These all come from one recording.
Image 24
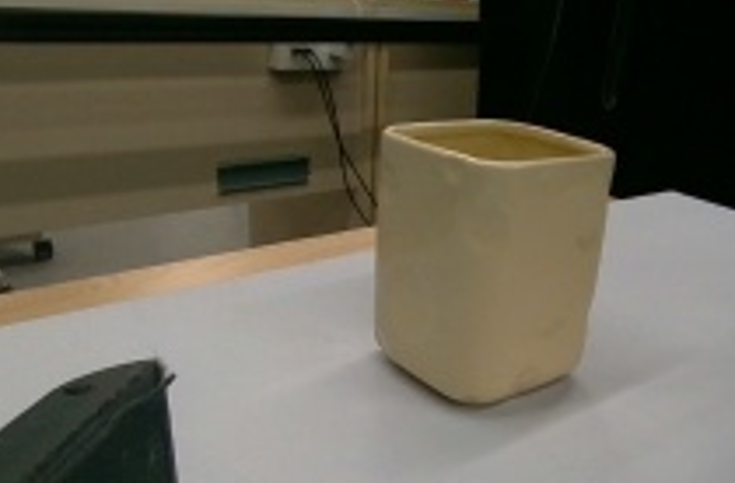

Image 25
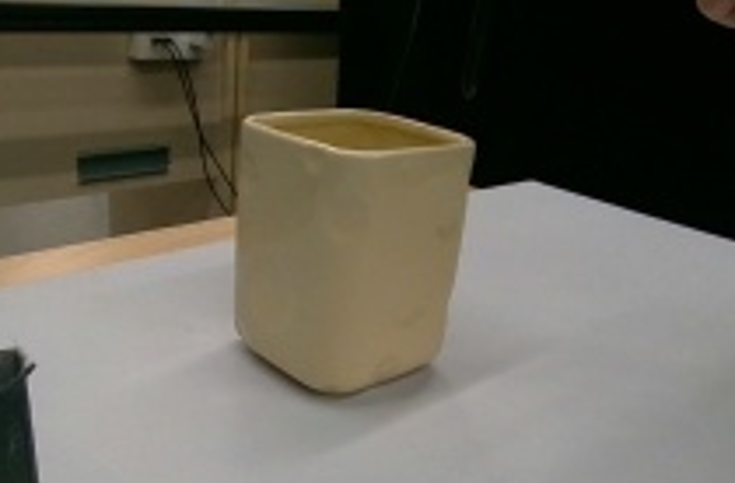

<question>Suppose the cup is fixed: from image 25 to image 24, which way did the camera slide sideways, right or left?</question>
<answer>Left</answer>
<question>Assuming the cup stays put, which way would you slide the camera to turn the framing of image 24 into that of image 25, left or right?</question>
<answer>Right</answer>
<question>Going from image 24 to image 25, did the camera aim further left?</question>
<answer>No</answer>
